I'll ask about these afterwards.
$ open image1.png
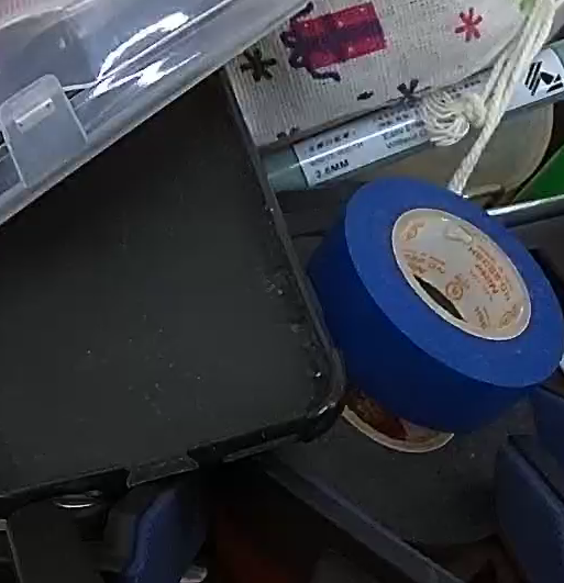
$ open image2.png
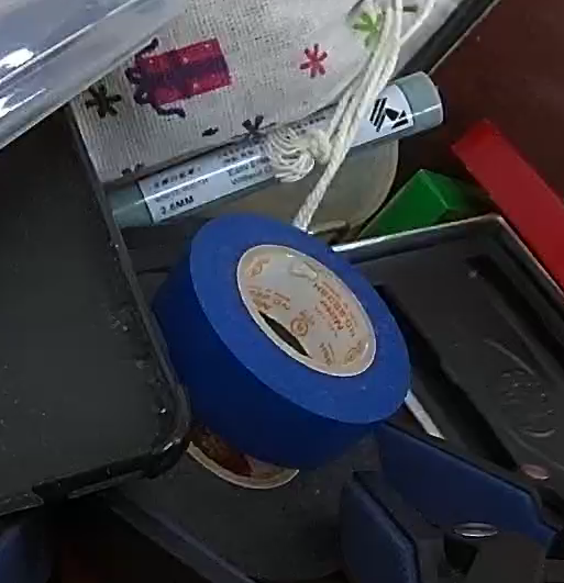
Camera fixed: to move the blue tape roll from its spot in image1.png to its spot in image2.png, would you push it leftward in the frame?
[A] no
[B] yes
B
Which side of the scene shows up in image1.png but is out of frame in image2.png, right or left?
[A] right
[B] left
B
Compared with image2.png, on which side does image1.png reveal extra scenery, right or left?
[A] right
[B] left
B
